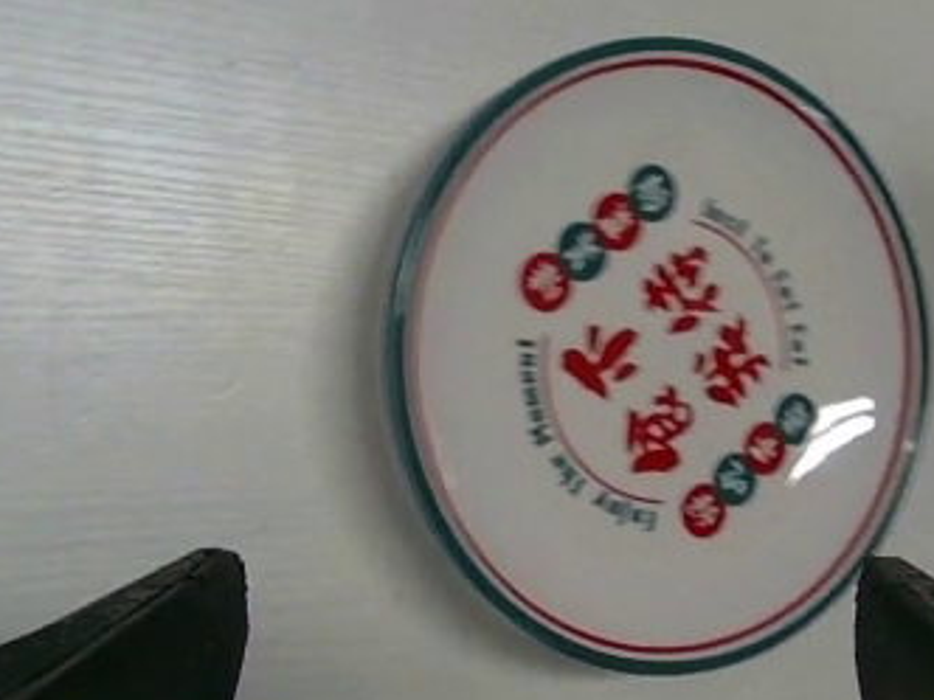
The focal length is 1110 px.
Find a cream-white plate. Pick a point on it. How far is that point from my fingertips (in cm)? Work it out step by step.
Where the fingertips would meet: at (544, 579), depth ≈ 14.9 cm
Cream-white plate: at (656, 347), depth ≈ 36.2 cm
Ahead = object depth - fingertip depth = 36.2 - 14.9 = 21.3 cm
Right of the fingertips ≈ 2.9 cm
Down from the fingertips ≈ -5.2 cm
Distance = √(ahead² + right² + down²) = √(21.3² + 2.9² + (-5.2)²) = 22.1 cm
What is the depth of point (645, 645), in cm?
34.9
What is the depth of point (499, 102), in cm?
31.5
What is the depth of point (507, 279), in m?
0.335
